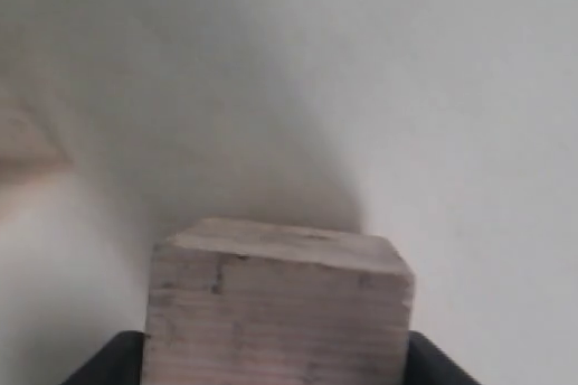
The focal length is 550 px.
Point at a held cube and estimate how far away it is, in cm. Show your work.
Location: (277, 365)
Edge pixels: (144, 351), (401, 380)
Size in the image = sqrt((401 - 144)**2 + (380 - 351)**2) = 259 px
Real size ~ 4.6 cm
Depth = focal length * real size / size in the image = 550 * 4.6 / 259 = 9.8 cm
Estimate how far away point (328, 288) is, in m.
0.096
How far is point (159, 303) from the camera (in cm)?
9.9
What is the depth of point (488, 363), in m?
0.155
